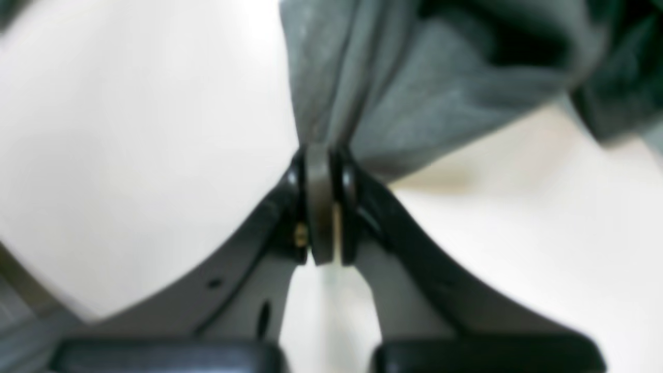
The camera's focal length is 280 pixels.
Q1. What's the distance from my viewpoint to the point at 26,20? (in centimetres) No need to be exact. Format: JSON
A1. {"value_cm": 14}

Q2. Please give distance of the point at 115,181 from the point at 26,20. (in centimetres) No need to be exact. Format: JSON
A2. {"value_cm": 9}

Q3. Please tell me the depth of the point at 9,161 as seen from the camera. (in centimetres) No need to be exact. Format: JSON
A3. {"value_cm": 15}

Q4. distance camera the point at 125,240
(in centimetres) No need to be exact. Format: JSON
A4. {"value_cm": 14}

Q5. I need the actual distance from the point at 125,240 to the point at 42,73, not the on-screen one. (in centimetres) No need to be exact. Format: JSON
A5. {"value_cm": 9}

Q6. Distance of the point at 31,231 from the lens? (in centimetres) No need to be exact. Format: JSON
A6. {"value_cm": 15}

Q7. Under 6 centimetres from the camera, the point at 42,73? Format: JSON
A7. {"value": false}

